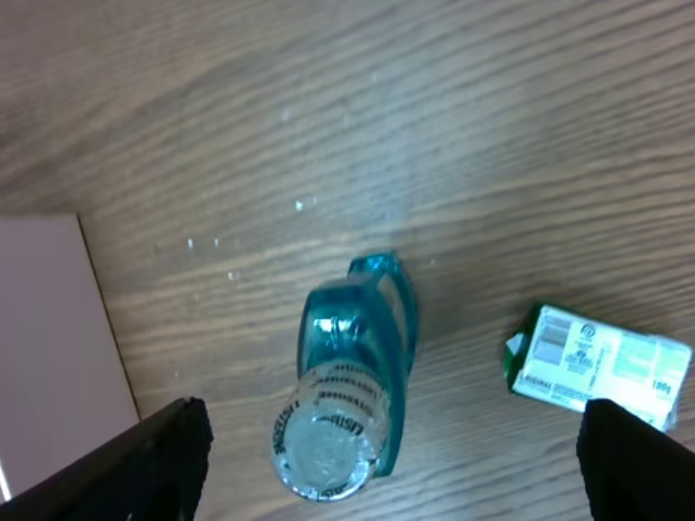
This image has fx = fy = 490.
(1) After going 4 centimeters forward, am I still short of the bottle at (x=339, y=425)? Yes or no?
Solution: no
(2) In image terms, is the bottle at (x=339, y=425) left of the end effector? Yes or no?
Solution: yes
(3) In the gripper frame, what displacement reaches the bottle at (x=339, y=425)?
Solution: left by 1.3 centimeters, down by 2.7 centimeters, forward by 2.8 centimeters
